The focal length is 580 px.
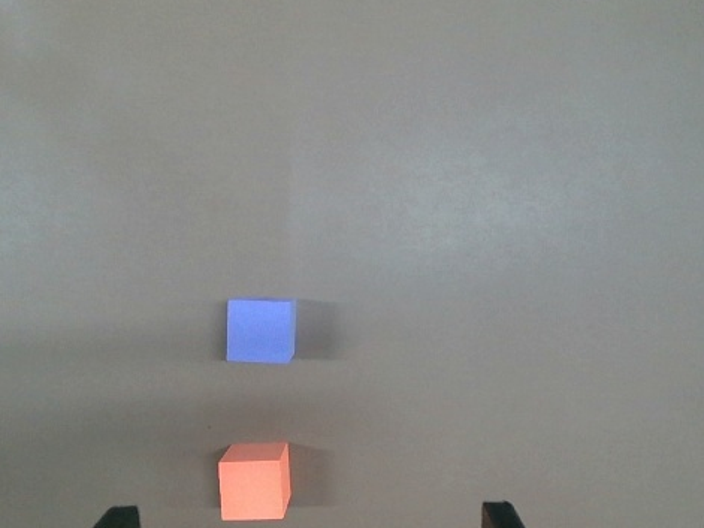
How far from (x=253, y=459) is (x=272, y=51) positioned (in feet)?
1.358

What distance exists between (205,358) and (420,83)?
36.5 cm

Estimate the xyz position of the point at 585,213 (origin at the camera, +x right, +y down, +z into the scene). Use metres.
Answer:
(0.242, -0.052, 0.604)

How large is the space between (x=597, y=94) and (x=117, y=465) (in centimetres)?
64.5

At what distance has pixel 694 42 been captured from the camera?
1.957ft

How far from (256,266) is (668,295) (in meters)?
0.435

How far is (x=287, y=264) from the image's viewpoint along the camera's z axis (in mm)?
611

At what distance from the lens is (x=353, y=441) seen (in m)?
0.616

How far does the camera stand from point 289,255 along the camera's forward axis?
2.004 feet

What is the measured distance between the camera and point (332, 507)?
0.619 m

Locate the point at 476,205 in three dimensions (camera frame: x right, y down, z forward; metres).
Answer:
(0.129, -0.060, 0.606)

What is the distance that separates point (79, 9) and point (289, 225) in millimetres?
307

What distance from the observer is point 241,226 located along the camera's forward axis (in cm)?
61.1

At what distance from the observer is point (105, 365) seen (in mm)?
619

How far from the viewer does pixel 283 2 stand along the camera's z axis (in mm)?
603

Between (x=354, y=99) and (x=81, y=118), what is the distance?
286 mm

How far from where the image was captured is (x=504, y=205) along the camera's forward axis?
1.985 feet

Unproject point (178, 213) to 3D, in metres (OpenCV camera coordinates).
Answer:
(-0.182, -0.053, 0.611)
